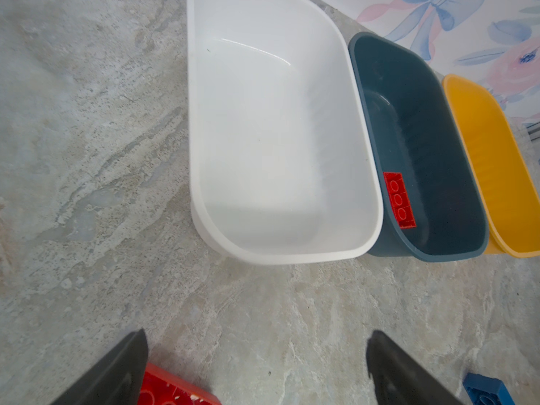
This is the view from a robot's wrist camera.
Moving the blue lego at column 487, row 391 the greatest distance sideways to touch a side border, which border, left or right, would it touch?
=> left
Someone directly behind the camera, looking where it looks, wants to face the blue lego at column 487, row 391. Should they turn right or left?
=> right
